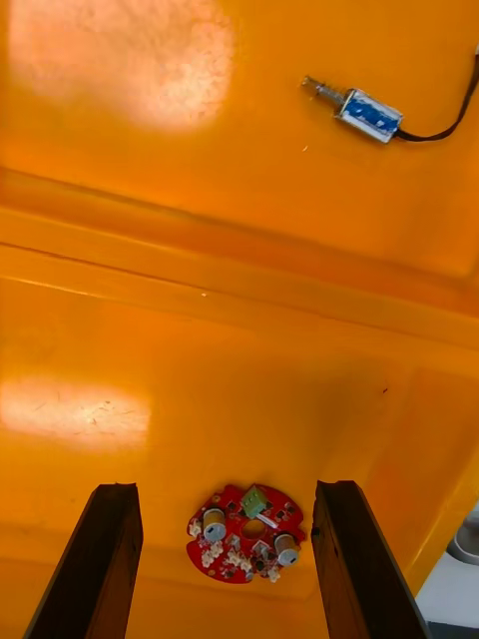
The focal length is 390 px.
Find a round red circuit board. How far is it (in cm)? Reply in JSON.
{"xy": [258, 533], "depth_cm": 30.4}
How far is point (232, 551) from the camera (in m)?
0.298
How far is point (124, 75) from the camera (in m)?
0.195
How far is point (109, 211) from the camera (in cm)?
21.0
